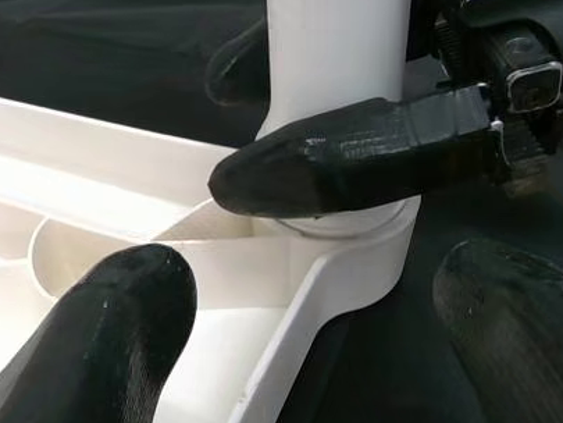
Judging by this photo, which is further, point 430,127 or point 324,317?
point 324,317

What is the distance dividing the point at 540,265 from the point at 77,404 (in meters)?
0.065

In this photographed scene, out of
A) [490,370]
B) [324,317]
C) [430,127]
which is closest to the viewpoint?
[490,370]

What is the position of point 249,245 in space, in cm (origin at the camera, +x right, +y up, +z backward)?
(-1.0, -1.1, -17.8)

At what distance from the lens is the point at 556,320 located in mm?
67

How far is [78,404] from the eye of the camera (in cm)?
5.9

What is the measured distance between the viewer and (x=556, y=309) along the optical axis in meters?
0.069

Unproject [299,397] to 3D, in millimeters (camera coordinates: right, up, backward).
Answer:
(6, -59, -177)

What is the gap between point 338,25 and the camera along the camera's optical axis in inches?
5.44

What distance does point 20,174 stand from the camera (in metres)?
0.229

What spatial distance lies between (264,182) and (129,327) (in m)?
0.078

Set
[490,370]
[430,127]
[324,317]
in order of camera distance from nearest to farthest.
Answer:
[490,370] → [430,127] → [324,317]

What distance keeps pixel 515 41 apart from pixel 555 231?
0.123 metres

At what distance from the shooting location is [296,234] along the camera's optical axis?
0.170 metres

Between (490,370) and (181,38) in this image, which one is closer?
(490,370)

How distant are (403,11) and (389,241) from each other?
0.068m

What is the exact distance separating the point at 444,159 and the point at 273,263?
2.73 inches

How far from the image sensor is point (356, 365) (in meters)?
0.186

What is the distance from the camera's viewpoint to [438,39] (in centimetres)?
16.3

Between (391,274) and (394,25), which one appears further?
(391,274)

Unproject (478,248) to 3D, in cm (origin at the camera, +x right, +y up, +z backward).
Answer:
(3.3, -0.6, -9.5)

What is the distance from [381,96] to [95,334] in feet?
0.347

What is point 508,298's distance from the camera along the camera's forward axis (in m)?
0.077
